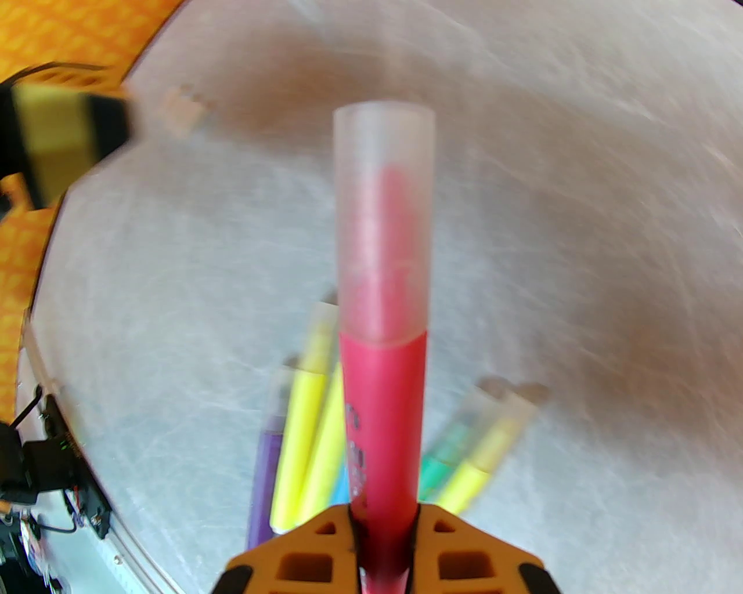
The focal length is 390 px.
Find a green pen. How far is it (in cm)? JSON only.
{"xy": [476, 415], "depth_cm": 17.1}
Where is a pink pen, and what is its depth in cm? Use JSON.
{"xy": [383, 139], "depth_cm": 5.4}
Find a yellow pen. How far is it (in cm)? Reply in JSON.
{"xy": [310, 376], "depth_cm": 19.1}
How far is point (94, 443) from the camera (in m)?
0.298
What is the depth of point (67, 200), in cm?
38.5
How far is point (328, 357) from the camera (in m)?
0.196
